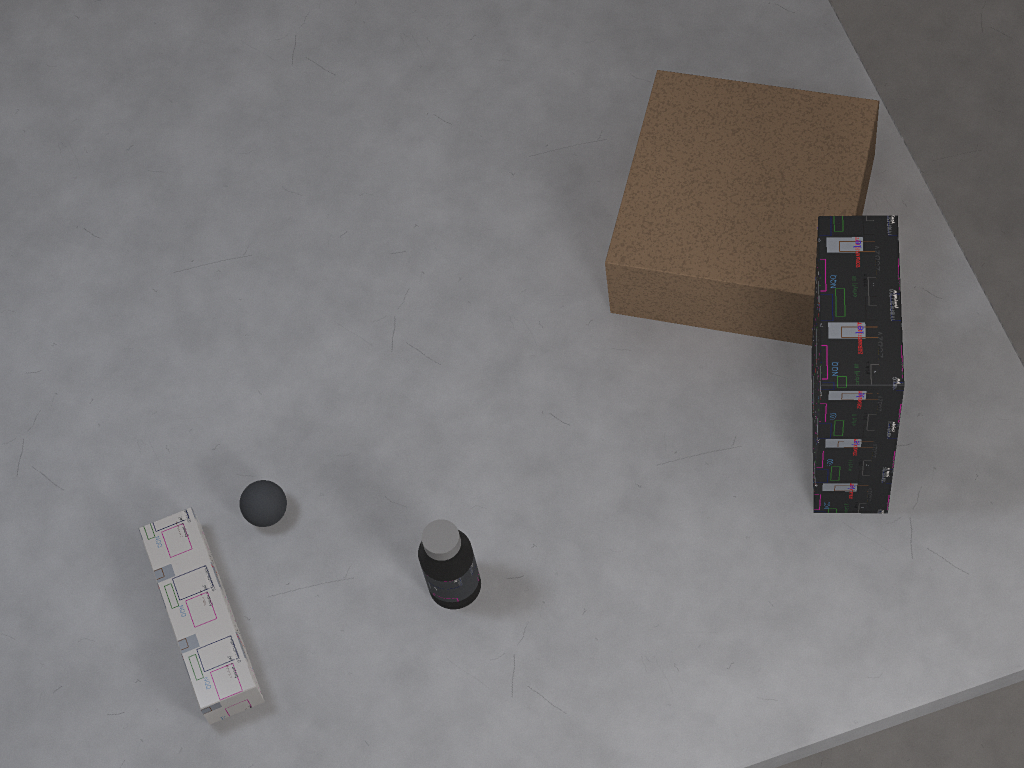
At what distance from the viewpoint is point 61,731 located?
169.8 cm

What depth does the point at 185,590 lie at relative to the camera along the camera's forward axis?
171.0cm

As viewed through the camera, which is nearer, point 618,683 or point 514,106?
point 618,683

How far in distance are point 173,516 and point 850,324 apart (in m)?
0.589

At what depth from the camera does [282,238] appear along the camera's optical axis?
1917 mm

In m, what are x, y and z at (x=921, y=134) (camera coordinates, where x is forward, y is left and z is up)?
(2.965, -0.583, 0.355)

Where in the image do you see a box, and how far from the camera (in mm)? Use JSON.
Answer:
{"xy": [856, 363], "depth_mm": 1546}

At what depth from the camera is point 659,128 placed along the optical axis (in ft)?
6.013

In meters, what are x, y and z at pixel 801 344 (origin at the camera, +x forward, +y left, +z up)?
(1.807, -0.251, 0.034)

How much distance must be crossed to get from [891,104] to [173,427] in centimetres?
150.6

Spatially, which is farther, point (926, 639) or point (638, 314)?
point (638, 314)

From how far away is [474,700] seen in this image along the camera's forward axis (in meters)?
1.676

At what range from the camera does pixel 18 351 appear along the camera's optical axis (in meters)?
1.885

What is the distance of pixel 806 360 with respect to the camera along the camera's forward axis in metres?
1.799

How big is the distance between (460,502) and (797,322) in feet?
1.068

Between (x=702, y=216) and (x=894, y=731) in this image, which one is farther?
(x=894, y=731)

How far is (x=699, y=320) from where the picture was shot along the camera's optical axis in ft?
5.953

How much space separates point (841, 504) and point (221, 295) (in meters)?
0.593
